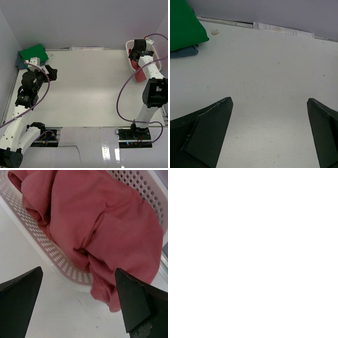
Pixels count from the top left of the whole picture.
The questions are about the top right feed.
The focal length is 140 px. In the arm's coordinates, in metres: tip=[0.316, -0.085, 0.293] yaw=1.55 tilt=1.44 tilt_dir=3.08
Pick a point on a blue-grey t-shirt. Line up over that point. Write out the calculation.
Blue-grey t-shirt: at (182, 52)
Going straight down, the gripper lands at: (239, 141)
Offset right in the picture ≈ -0.208 m
Offset up in the picture ≈ 0.235 m
Picture right, in the arm's axes = (cos(yaw), sin(yaw)) = (cos(1.55), sin(1.55)) = (0.021, 1.000)
Picture up, in the arm's axes = (-sin(yaw), cos(yaw)) = (-1.000, 0.021)
Move = offset right · picture right + offset up · picture up = -0.208 · (0.021, 1.000) + 0.235 · (-1.000, 0.021) = (-0.239, -0.203) m
New position = tip + move = (0.316, -0.085) + (-0.239, -0.203) = (0.077, -0.288) m
Length of the move = √((-0.239)² + (-0.203)²) = 0.314 m
Lined up before the move (within 0.02 m)? 0.314 ≥ 0.02, so no
